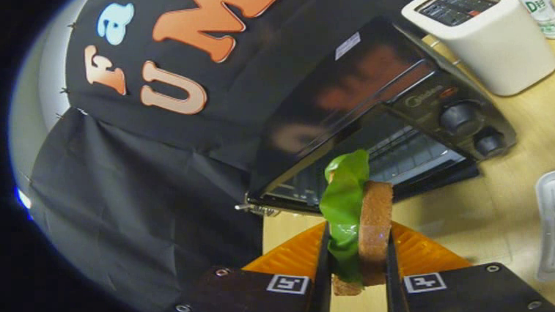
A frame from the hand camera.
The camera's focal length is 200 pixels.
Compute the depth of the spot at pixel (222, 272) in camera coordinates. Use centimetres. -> It's 7.6 centimetres away.
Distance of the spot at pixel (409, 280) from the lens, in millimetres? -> The camera is 52 millimetres from the spot at pixel (409, 280).
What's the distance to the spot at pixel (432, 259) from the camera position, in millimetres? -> The spot at pixel (432, 259) sits about 61 millimetres away.
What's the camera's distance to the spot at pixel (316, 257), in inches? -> Its depth is about 3.8 inches.
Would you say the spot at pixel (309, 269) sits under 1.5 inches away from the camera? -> no
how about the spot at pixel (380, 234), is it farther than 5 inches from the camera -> no
